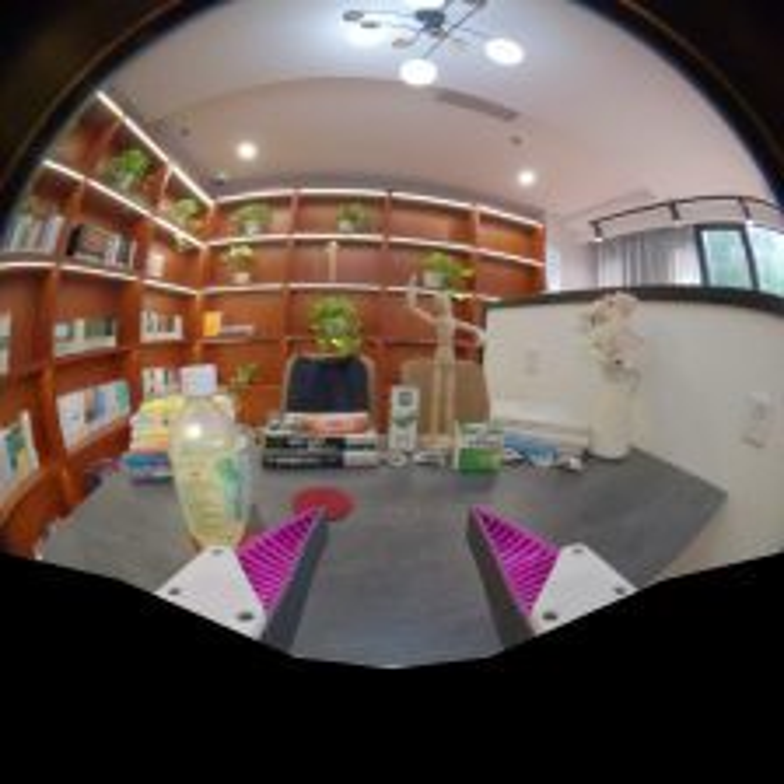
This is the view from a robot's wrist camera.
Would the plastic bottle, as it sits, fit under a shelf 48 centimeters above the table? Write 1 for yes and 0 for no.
1

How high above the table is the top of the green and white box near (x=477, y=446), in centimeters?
7.9 centimeters

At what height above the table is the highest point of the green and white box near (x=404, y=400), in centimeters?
12.9 centimeters

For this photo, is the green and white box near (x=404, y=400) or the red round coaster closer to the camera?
the red round coaster

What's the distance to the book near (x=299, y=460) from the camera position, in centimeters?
51.8 centimeters

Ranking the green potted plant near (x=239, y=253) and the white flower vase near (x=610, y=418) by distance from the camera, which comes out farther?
the green potted plant

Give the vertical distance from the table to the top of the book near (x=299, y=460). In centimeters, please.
2.5 centimeters

